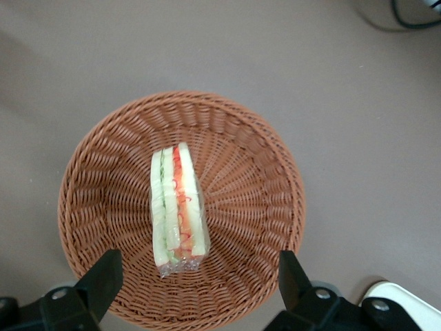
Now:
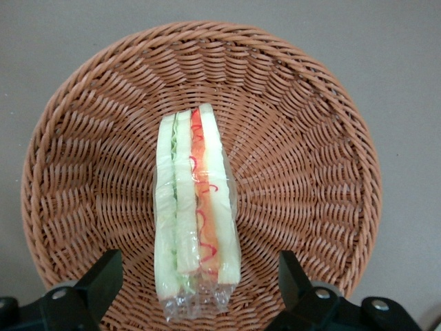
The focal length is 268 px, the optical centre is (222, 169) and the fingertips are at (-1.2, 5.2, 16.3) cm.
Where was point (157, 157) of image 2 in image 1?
[151, 181]
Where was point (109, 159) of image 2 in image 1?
[116, 183]
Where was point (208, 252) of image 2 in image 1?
[185, 237]
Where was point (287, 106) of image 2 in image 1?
[240, 141]
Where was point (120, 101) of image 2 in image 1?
[123, 143]
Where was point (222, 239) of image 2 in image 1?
[194, 229]
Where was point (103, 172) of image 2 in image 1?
[112, 193]
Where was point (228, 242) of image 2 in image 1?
[197, 230]
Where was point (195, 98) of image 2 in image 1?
[175, 138]
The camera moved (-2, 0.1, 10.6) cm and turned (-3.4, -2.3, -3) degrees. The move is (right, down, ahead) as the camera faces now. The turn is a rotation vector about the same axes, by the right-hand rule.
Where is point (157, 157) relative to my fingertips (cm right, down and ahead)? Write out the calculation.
Match in image 1: (151, 181)
Lens distortion: small
Corrected for the turn = (151, 181) rotated by (3.4, 2.3, 3) degrees = (162, 162)
Parallax in x = 162 - 157 = 5 px, too small to triangulate
Depth by eye ≈ 18.4 cm
Right of the camera = (x - centre x) * depth / focal length = (157 - 222) * 18.4 / 268 = -4.5 cm
Down from the camera = (y - centre y) * depth / focal length = (157 - 169) * 18.4 / 268 = -0.8 cm
From the fingertips = (right, down, depth) - fingertips = (-4.5, -0.8, 18.4) - (-1.2, 5.2, 16.3) = (-3.3, -6.0, 2.1) cm
Between the fingers? no
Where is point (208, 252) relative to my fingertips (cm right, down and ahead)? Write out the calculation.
Match in image 1: (185, 237)
Lens distortion: small
Corrected for the turn = (185, 237) rotated by (3.4, 2.3, 3) degrees = (193, 218)
Parallax in y = 218 - 252 = -34 px
Pixels from centre = 218 - 169 = 49 px
Depth = (focal length * move down - pixels from centre * move ahead) / parallax = (268 * 0.1 - 49 * 10.6) / (-34) = (26.8 - 519.4) / (-34) = -492.6 / (-34) = 14.5 cm
Right of the camera = (x - centre x) * depth / focal length = (208 - 222) * 14.5 / 268 = -0.8 cm
Down from the camera = (y - centre y) * depth / focal length = (252 - 169) * 14.5 / 268 = 4.5 cm
From the fingertips = (right, down, depth) - fingertips = (-0.8, 4.5, 14.5) - (-1.2, 5.2, 16.3) = (0.4, -0.7, -1.8) cm
Between the fingers? maybe
